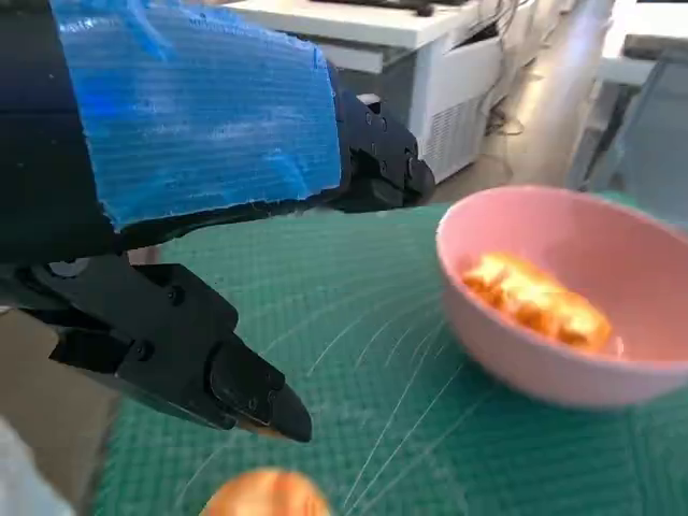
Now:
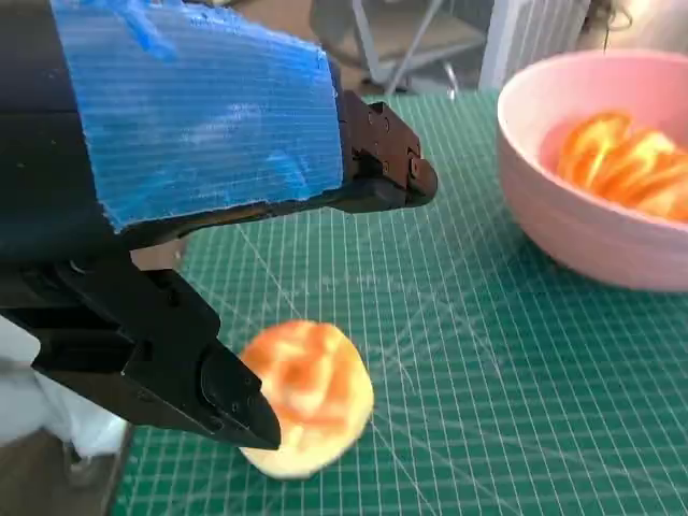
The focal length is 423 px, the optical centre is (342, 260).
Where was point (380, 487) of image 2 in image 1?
out of view
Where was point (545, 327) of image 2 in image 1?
[497, 449]
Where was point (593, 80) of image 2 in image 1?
[509, 212]
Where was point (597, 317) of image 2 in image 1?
[541, 434]
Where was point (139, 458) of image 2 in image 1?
out of view
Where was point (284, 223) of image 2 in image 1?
hidden
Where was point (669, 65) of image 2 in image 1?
[565, 201]
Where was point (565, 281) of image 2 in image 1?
[508, 397]
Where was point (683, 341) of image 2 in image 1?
[618, 453]
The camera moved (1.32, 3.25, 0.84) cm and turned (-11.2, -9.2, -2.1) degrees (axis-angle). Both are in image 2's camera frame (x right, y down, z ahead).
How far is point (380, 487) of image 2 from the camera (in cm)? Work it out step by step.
Same point in image 1: out of view, so can't triangulate
Depth by eye ≈ 21.2 cm
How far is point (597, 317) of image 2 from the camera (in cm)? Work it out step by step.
Same point in image 1: (541, 434)
Lens distortion: small
Corrected for the turn = (541, 434) rotated by (11.2, 9.2, 2.1) degrees = (610, 363)
Disparity in y = 363 − 317 = 46 px
Pixels from centre = 363 − 260 = 103 px
Depth = (focal length × move down − pixels from centre × move ahead) ÷ disparity = (423 × 3.25 − 103 × 0.84) ÷ 46 = (1374.75 − 86.52) ÷ 46 = 1288.23 ÷ 46 = 28.0 cm
